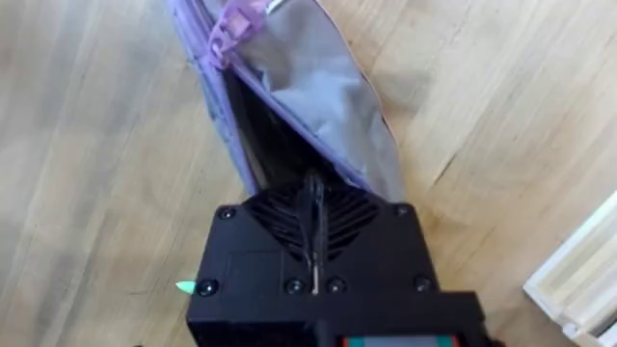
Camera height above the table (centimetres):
26.6
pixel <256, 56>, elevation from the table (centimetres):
9.0
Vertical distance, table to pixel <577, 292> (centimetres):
1.7
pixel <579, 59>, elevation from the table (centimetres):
0.0
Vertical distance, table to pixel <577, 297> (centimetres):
2.0
